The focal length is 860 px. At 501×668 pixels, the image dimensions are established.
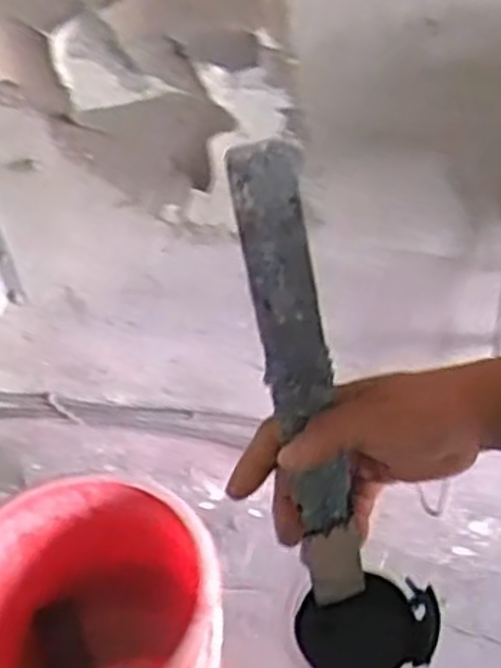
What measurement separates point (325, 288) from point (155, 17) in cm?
35.9

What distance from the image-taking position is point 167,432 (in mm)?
1367

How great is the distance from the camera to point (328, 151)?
2.899ft

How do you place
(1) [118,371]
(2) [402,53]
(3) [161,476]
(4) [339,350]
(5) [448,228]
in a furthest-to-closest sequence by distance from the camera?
(3) [161,476] > (1) [118,371] > (4) [339,350] > (5) [448,228] > (2) [402,53]

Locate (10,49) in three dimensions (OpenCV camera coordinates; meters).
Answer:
(-0.232, -0.276, 0.876)

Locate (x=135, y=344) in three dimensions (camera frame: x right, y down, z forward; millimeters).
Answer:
(-158, 18, 1210)

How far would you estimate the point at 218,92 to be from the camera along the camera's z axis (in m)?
0.859

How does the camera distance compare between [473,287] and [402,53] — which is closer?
[402,53]

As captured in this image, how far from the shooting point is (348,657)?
0.468 m

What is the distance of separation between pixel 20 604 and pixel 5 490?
1.277ft

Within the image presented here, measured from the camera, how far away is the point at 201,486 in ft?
4.824

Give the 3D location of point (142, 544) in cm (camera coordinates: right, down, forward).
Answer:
(-16.9, 33.6, 135.8)

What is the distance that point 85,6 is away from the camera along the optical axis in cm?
81.9

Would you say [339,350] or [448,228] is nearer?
[448,228]

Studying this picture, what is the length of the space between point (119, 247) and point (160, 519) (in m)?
0.445

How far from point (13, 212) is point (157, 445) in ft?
1.616

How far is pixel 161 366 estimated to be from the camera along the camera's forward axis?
1.235 meters

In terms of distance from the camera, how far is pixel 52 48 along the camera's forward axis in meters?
0.863

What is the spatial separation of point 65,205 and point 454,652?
0.966 metres

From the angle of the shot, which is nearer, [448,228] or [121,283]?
[448,228]

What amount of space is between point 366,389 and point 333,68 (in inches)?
17.66

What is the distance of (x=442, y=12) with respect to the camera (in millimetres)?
747

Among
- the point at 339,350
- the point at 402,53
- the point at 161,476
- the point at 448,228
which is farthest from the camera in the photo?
the point at 161,476
